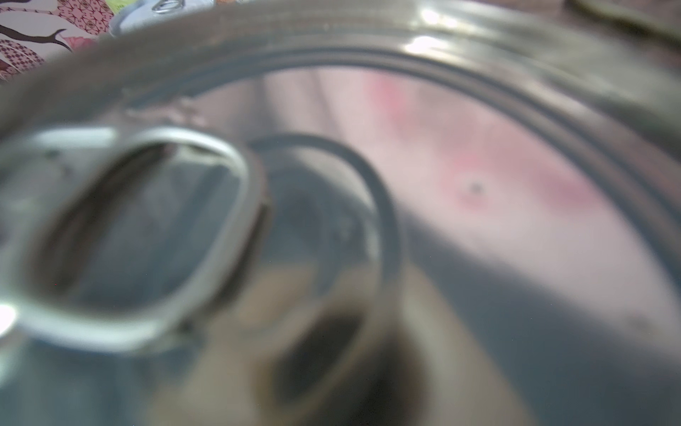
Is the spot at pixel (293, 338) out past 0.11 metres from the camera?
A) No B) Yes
B
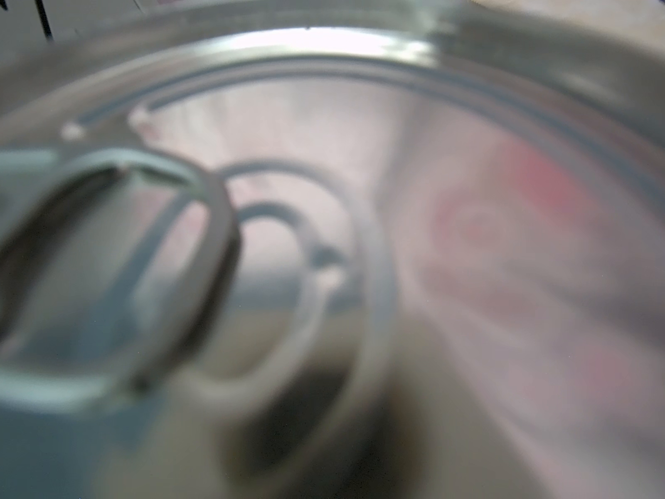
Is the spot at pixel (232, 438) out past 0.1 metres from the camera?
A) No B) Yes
A
